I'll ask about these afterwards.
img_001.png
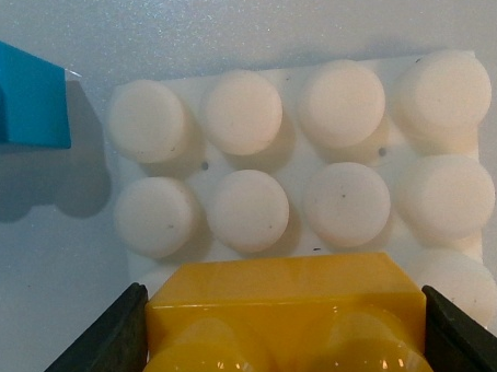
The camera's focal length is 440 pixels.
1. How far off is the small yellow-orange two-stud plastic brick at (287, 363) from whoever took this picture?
Somewhere near 8.9 cm.
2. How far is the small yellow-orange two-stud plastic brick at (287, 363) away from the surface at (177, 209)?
Straight line: 6.4 cm.
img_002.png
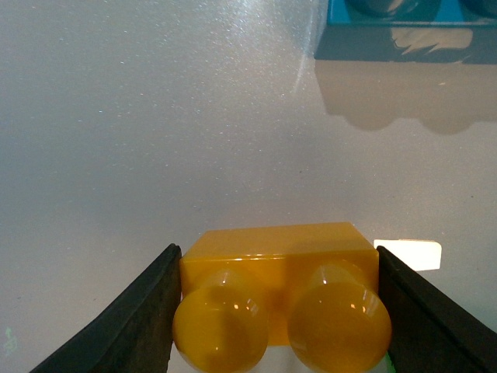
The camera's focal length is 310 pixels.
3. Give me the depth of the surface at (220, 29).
13.8 cm.
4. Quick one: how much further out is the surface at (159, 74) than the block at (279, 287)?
Close to 5.3 cm.
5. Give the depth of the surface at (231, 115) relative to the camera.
Somewhere near 14.2 cm.
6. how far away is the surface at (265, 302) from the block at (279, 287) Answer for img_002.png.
Somewhere around 0.6 cm.
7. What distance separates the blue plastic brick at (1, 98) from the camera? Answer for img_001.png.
It's 12.7 cm away.
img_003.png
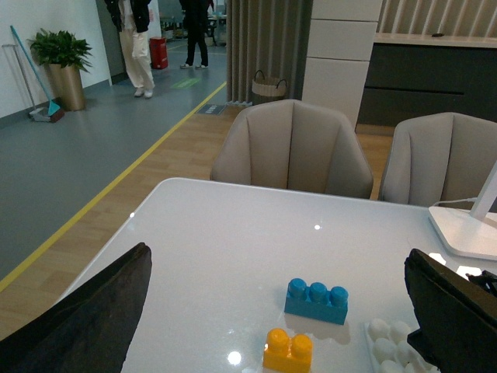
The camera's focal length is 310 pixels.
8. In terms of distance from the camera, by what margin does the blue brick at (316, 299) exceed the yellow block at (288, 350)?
Around 7.4 cm, I think.
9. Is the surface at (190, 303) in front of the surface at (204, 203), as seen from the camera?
yes
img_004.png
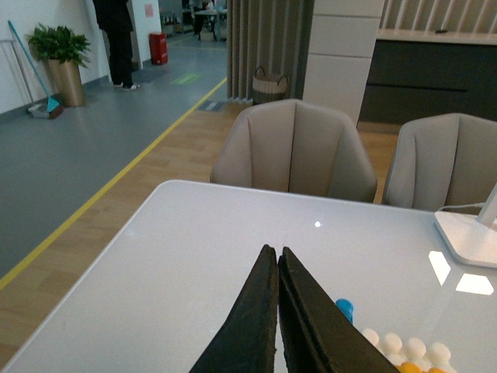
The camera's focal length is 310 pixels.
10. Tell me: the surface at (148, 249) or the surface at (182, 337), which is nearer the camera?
The surface at (182, 337) sits closer.
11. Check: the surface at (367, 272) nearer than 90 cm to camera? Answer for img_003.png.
yes
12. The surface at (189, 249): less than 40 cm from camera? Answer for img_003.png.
no
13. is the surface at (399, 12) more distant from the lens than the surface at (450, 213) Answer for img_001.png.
yes
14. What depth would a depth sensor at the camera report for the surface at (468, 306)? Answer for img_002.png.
About 13.9 cm from the camera.
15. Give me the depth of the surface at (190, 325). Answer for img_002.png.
7.8 cm from the camera.
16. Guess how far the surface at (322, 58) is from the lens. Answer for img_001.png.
16.1 cm, roughly.
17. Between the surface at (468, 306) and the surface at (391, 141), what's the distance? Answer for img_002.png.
Straight line: 8.3 cm.
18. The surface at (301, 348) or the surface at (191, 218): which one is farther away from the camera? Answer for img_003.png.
The surface at (191, 218) is deeper.
